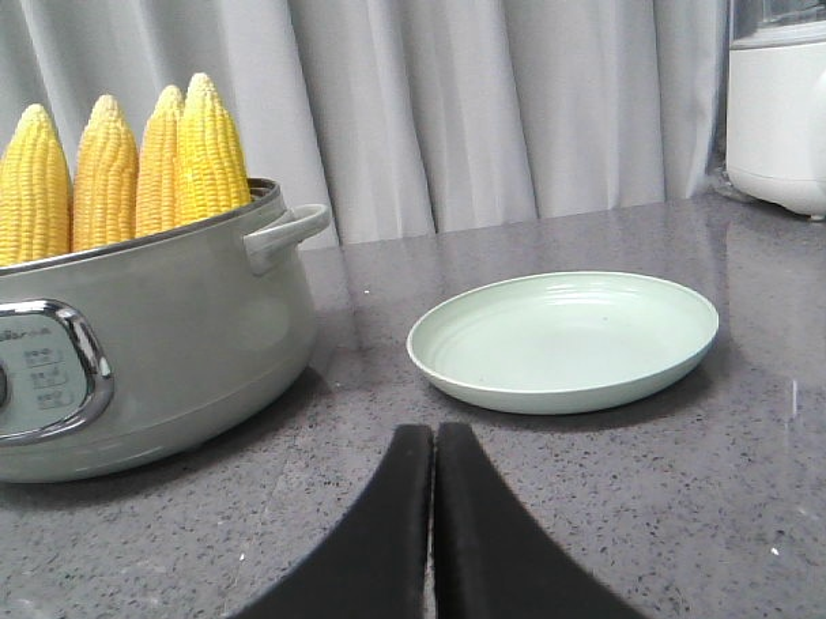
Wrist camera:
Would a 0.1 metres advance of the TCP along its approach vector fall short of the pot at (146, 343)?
yes
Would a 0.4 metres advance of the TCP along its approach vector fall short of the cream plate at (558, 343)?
no
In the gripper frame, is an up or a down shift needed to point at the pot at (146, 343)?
Down.
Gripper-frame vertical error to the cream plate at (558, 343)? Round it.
12 centimetres down.
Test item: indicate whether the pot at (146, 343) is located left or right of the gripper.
left
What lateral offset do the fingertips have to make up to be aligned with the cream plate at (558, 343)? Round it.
9 centimetres to the right.
